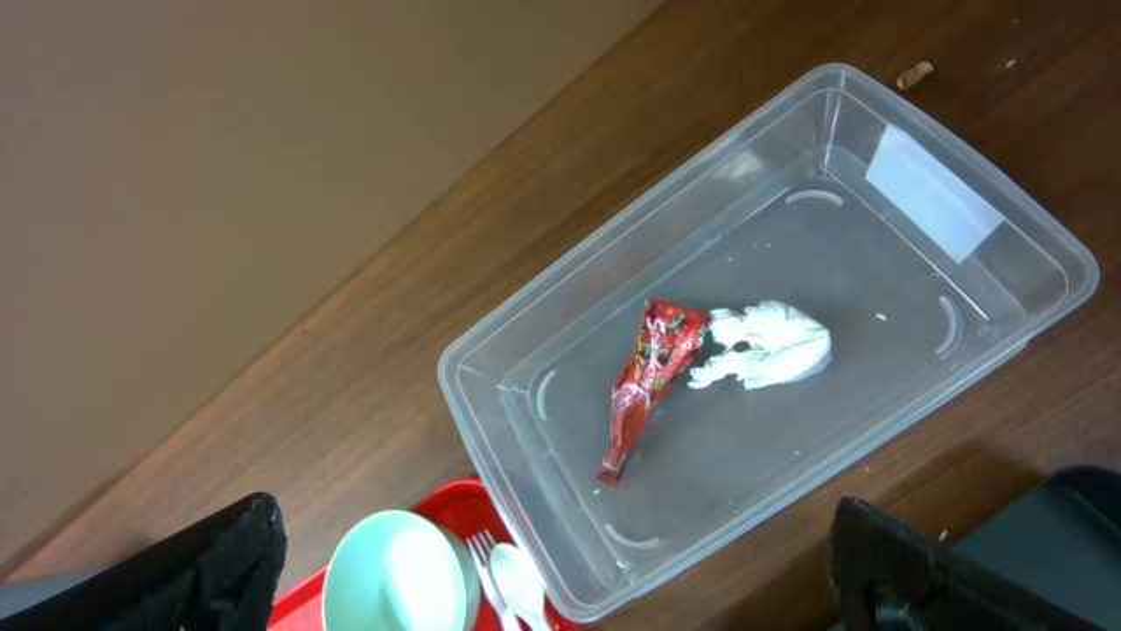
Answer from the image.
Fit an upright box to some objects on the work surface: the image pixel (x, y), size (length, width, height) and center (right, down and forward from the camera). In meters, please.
- clear plastic container: [839, 200]; [0.320, 0.191, 0.100]; [0.102, 0.021, 0.363] m

